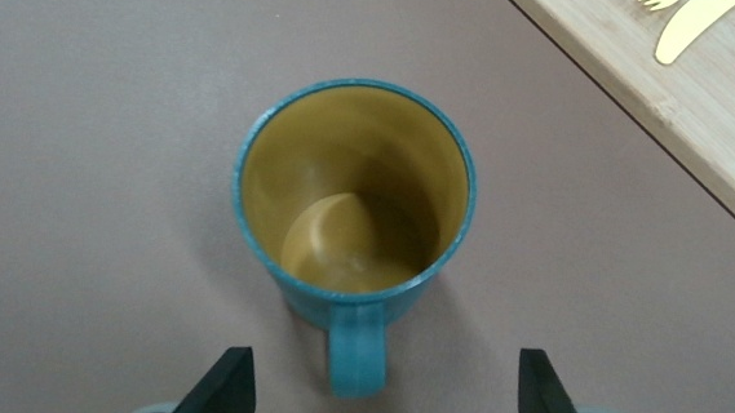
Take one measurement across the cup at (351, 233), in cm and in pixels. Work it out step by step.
True size: about 7.7 cm
Edge pixels: (274, 278), (472, 164)
Apparent size = sqrt((472 - 274)^2 + (278 - 164)^2) = 228 px
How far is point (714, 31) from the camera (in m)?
0.339
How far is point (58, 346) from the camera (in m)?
0.223
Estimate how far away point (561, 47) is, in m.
0.337
